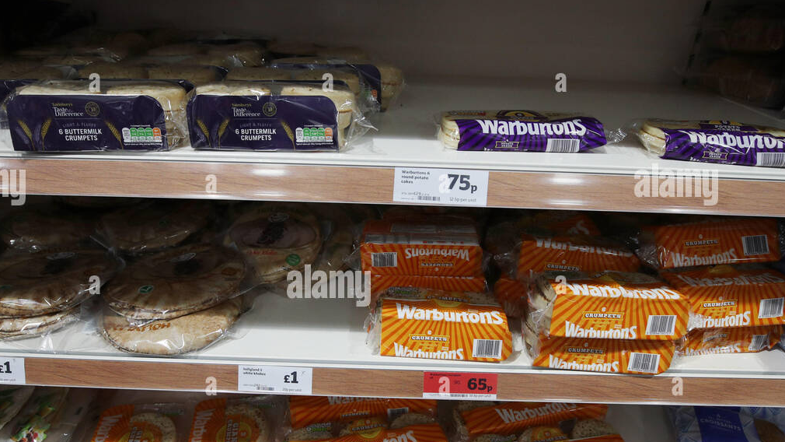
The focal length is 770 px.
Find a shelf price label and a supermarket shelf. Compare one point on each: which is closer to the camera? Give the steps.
Shelf price label: at (441, 186), depth ≈ 93.3 cm
Supermarket shelf: at (357, 364), depth ≈ 107.1 cm
Comparison: 93.3 < 107.1
Answer: shelf price label
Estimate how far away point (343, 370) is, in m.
1.07
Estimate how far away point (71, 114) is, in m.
0.93
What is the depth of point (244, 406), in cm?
134.9
